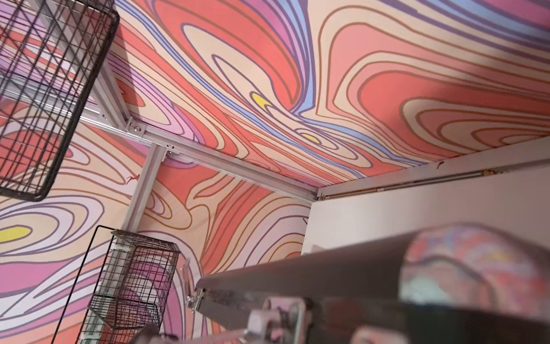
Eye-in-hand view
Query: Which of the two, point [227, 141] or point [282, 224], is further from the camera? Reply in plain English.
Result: That's point [282, 224].
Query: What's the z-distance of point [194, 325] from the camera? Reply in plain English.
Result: Somewhere near 25.7 in.
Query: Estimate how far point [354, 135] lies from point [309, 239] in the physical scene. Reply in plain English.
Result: Just about 12.7 in.
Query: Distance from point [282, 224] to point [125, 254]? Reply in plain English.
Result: 14.1 in or so.
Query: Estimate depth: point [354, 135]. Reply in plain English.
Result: Maybe 16.1 in.
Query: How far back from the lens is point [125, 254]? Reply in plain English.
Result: Close to 23.7 in.
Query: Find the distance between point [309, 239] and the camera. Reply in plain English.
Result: That's 26.3 in.
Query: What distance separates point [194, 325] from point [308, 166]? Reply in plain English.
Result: About 16.2 in, straight-line.
